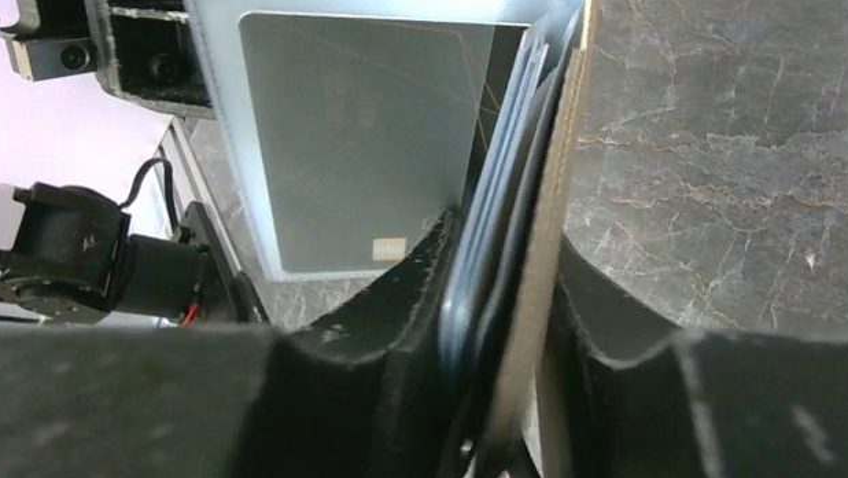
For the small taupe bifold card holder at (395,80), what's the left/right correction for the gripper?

2cm left

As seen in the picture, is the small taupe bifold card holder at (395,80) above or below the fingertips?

above

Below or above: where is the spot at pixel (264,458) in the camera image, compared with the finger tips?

below

